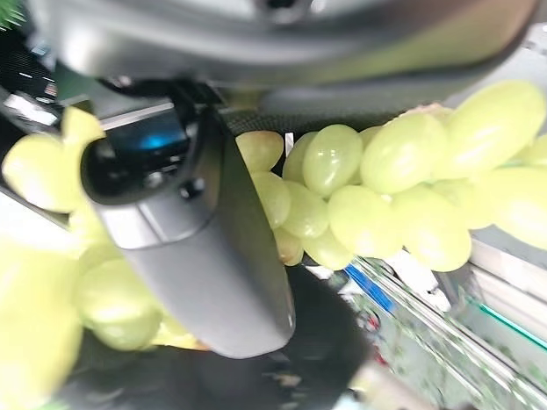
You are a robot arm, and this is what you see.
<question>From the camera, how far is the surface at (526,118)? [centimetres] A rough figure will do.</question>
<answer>8</answer>
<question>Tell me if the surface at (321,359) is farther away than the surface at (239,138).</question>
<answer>Yep</answer>
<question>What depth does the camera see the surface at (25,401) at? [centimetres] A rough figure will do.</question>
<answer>8</answer>
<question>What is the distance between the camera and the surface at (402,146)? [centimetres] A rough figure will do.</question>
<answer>9</answer>
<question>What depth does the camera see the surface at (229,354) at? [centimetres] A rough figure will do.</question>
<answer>8</answer>
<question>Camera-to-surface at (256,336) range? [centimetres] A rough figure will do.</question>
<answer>8</answer>
